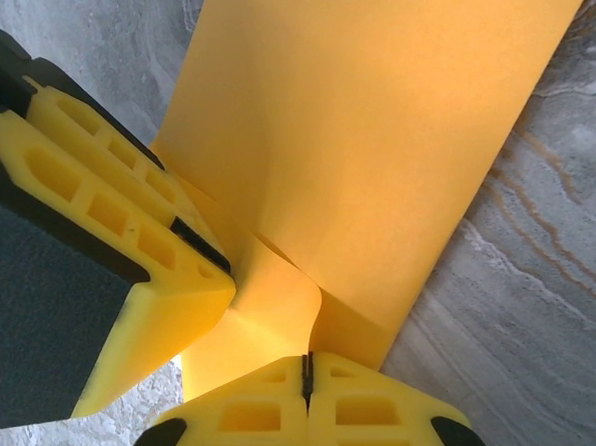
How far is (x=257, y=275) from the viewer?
10.4 cm

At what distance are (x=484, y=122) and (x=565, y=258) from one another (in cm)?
2.9

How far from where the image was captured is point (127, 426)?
5.35 inches

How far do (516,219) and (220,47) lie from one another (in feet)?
0.286

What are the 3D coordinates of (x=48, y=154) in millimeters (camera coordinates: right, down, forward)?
(-46, -13, 72)

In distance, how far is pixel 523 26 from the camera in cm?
7.0

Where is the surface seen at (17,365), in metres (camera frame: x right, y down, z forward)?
(-0.048, 0.024, 0.067)

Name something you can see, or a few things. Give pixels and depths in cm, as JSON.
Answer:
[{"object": "grey marbled tabletop", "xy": [543, 287], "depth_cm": 7.1}]

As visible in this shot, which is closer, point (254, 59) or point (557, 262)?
point (557, 262)

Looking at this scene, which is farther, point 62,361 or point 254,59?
point 254,59

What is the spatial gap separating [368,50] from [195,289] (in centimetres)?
6.4

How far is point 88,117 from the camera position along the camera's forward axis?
9.6 centimetres

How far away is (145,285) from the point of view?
6.9cm

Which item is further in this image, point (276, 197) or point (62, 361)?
point (276, 197)

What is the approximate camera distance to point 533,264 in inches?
2.85

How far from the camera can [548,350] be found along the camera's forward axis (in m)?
0.071

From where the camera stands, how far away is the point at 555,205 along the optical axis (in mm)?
70

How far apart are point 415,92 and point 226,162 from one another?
0.176ft
